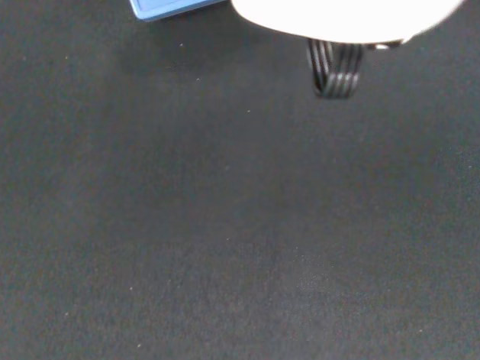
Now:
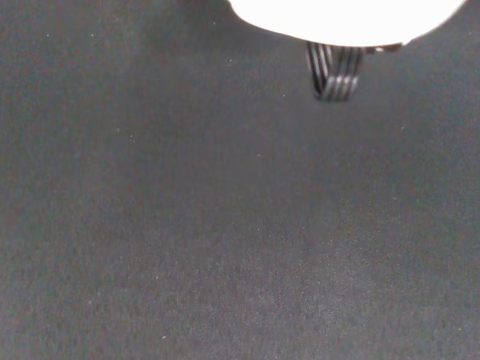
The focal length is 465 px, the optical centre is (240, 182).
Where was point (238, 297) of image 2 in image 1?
[209, 305]
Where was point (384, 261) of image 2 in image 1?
[348, 267]
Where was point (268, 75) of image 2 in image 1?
[234, 91]
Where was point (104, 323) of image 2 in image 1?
[81, 334]
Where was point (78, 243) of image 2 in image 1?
[55, 256]
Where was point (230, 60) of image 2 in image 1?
[198, 78]
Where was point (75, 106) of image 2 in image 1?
[50, 125]
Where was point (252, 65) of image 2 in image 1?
[219, 82]
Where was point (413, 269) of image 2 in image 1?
[375, 273]
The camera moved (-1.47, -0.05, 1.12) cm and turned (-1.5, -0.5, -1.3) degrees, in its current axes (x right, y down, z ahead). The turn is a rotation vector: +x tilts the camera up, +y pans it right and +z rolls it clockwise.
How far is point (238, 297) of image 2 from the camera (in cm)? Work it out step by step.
In image 1: (209, 305)
Lens distortion: small
Without the rotation = (209, 305) rotated by (1.5, 0.5, 1.3) degrees = (211, 291)
Parallax in x = 211 - 238 = -27 px
Pixels from centre = 211 - 240 = -29 px
Depth = (focal length * move right - pixels from centre * move ahead) / parallax = (465 * (-1.47) - (-29) * 1.12) / (-27) = (-683.55 - (-32.48)) / (-27) = -651.07 / (-27) = 24.1 cm
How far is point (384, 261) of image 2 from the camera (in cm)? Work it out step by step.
In image 1: (348, 267)
Lens distortion: small
Without the rotation = (348, 267) rotated by (1.5, 0.5, 1.3) degrees = (350, 257)
Parallax in x = 350 - 384 = -34 px
Pixels from centre = 350 - 240 = 110 px
Depth = (focal length * move right - pixels from centre * move ahead) / parallax = (465 * (-1.47) - 110 * 1.12) / (-34) = (-683.55 - 123.2) / (-34) = -806.75 / (-34) = 23.7 cm
